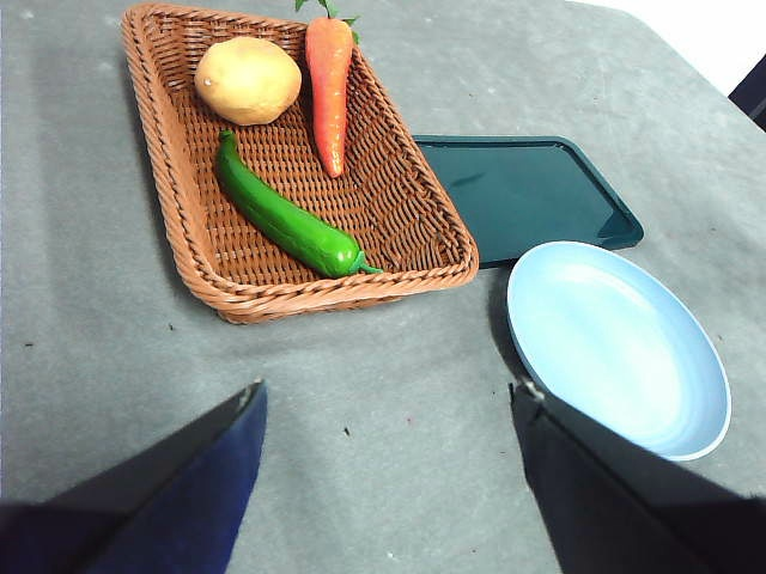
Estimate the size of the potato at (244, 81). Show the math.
Real span ≈ 7.5 cm
Opposite edges: (215, 111), (280, 46)
Span in the image = √((280 − 215)² + (111 − 46)²) = 92 px
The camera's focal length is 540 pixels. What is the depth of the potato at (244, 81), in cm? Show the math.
Distance = focal length × real span ÷ span in the image = 540 × 7.5 ÷ 92 = 44.0 cm
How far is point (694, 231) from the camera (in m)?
0.620
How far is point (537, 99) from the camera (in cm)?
68.4
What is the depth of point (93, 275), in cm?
33.1
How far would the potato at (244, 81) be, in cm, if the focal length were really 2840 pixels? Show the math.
Distance = focal length × real span ÷ span in the image = 2840 × 7.5 ÷ 92 = 231.5 cm
